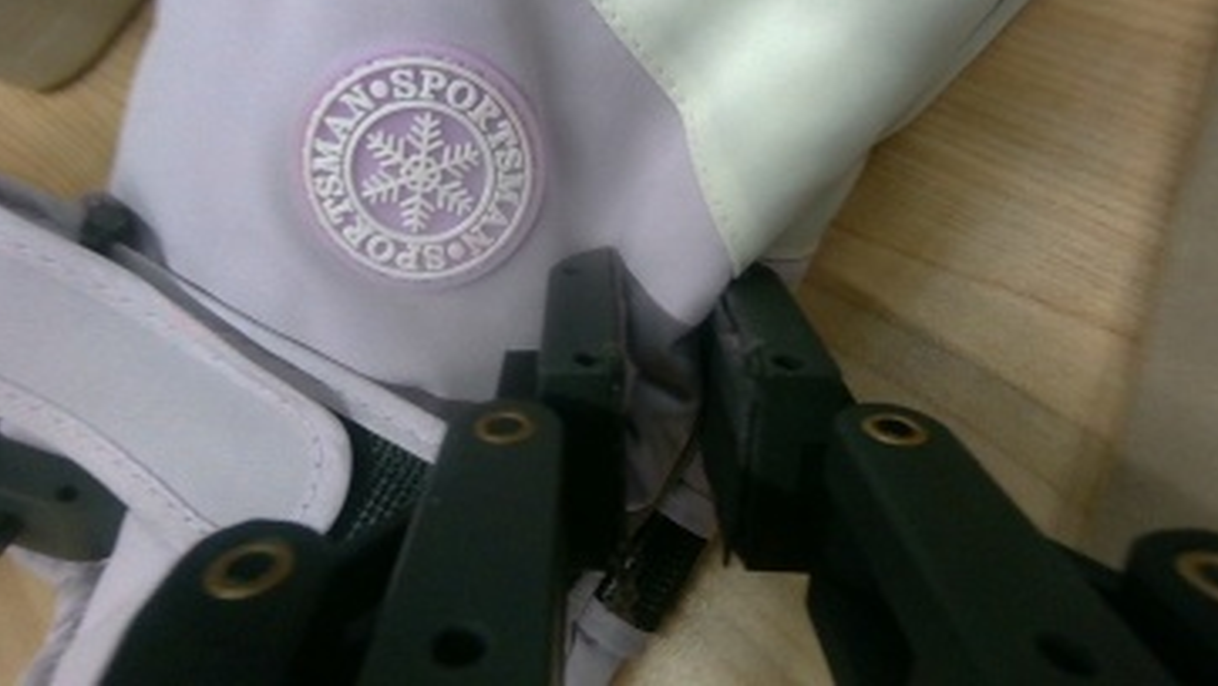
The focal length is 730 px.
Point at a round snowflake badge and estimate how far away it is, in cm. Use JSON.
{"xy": [418, 146], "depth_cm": 9.3}
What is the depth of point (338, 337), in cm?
10.1
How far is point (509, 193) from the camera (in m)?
0.096
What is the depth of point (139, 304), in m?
0.104
